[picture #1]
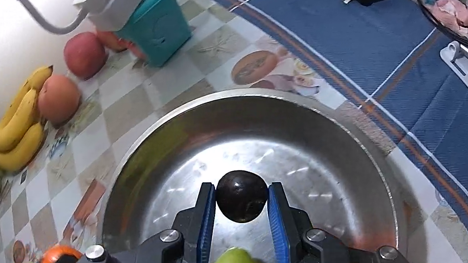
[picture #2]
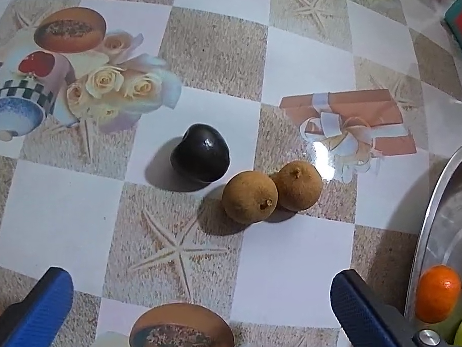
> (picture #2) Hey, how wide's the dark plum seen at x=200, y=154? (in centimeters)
About 2.7 cm.
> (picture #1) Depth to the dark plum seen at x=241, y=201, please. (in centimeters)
About 11.5 cm.
